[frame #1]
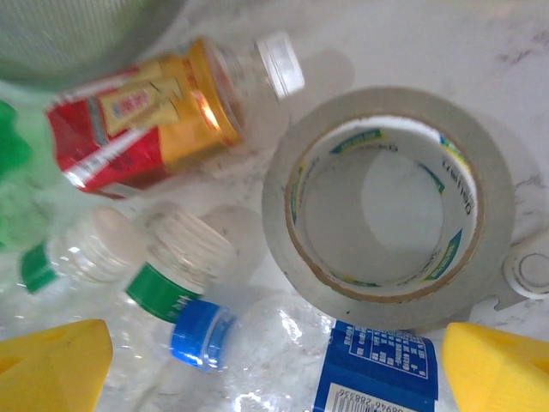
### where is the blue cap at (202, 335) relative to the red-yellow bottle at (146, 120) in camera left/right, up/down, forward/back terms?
1.1 inches right / 4.0 inches down / 0.1 inches back

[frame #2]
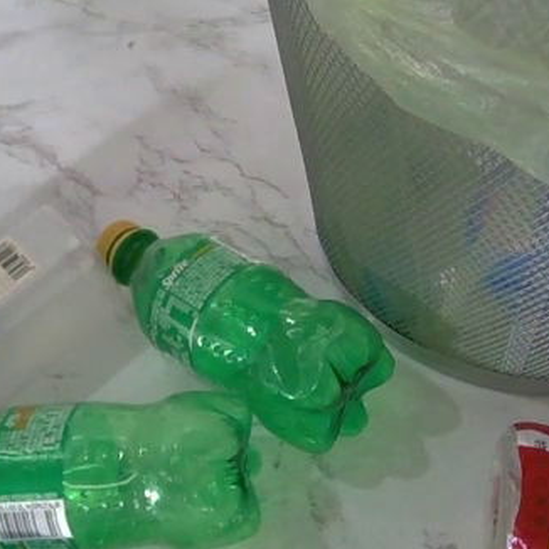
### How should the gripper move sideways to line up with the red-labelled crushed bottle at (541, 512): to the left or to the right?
Right

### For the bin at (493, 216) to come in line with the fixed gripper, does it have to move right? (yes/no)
No

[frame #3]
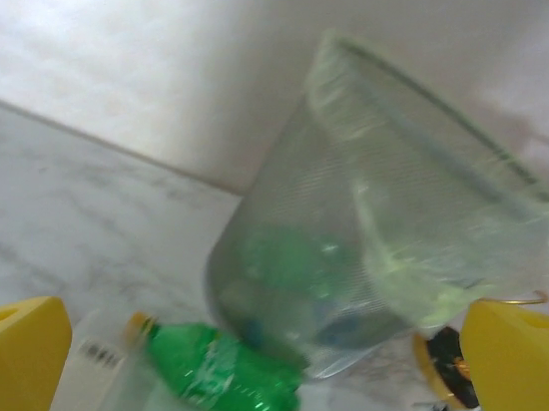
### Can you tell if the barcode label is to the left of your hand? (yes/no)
Yes

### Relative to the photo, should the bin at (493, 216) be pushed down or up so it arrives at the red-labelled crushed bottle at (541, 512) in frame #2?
Down

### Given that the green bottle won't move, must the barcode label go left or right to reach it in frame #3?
Right

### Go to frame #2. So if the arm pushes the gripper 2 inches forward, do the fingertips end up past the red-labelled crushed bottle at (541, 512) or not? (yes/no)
No

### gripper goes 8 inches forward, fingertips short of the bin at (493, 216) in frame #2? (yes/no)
No

